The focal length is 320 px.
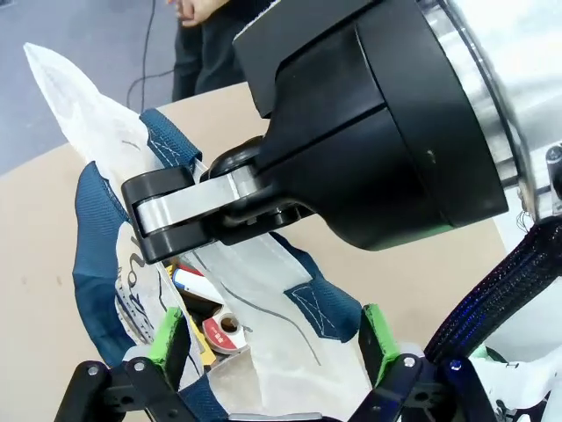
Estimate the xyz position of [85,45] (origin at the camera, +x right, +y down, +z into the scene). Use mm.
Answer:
(-1101, -957, 1375)

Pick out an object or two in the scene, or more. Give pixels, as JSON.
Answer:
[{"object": "bag", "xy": [264, 291]}]

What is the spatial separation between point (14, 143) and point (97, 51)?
67.4cm

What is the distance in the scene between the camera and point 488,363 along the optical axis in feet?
2.054

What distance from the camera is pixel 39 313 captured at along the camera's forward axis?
326mm

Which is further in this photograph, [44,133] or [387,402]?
[44,133]

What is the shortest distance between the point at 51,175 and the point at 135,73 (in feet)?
4.311

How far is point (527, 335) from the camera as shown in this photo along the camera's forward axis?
676 mm

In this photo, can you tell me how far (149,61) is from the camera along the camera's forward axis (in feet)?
4.814

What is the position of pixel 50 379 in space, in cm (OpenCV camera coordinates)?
(-30.9, 22.0, 30.5)

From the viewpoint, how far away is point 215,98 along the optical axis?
1.641 ft

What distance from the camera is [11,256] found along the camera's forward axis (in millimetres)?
331

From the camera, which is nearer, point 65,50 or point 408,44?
point 408,44

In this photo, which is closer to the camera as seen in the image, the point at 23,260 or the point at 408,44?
the point at 408,44

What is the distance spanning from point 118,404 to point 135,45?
6.129 feet

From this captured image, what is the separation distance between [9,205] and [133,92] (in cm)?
125.2

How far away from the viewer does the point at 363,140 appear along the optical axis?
83 millimetres

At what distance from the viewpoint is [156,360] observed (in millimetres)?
101
